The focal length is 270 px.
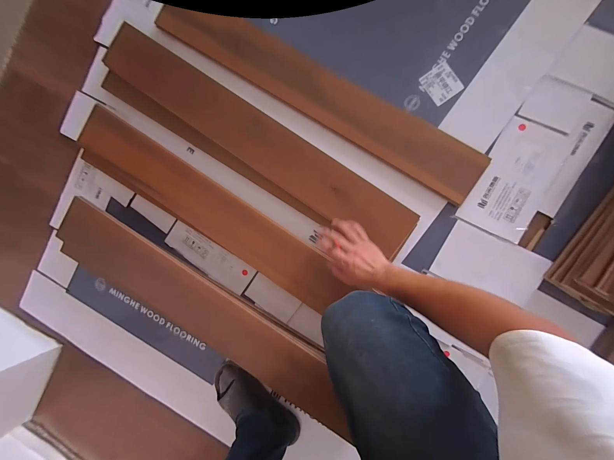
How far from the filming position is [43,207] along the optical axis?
1.03 meters

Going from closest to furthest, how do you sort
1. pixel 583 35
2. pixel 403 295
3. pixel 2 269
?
1. pixel 403 295
2. pixel 583 35
3. pixel 2 269

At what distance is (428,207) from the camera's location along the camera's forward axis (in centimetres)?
64.6

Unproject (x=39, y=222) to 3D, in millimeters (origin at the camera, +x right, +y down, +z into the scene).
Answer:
(-1007, -27, 1018)

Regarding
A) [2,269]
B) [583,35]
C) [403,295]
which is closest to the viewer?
[403,295]

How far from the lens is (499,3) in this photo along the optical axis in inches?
24.45

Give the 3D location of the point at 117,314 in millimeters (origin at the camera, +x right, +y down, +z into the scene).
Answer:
(-572, 257, 817)

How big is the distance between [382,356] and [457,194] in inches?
17.25

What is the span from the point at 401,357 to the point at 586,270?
0.48m

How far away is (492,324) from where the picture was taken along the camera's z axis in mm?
384

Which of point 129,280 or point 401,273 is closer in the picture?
point 401,273

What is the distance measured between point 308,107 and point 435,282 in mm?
494

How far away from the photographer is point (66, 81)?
33.12 inches

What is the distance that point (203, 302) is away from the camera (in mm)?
663

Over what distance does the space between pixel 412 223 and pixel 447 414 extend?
383 millimetres

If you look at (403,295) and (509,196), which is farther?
(509,196)

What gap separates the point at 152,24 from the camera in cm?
75.2

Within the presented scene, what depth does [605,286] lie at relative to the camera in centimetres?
51.0

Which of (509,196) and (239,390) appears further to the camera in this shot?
(239,390)

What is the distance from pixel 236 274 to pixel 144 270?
213 mm

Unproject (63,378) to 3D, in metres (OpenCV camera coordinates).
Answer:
(-0.737, 0.451, 0.820)

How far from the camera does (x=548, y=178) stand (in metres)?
0.61

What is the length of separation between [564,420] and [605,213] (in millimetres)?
629
